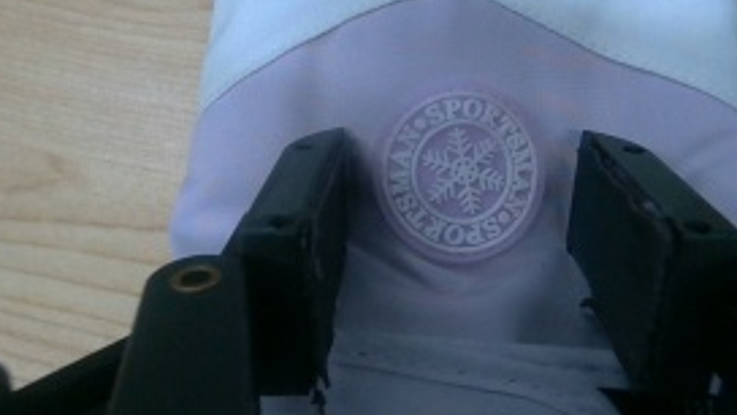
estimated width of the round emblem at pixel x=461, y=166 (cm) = 2.4
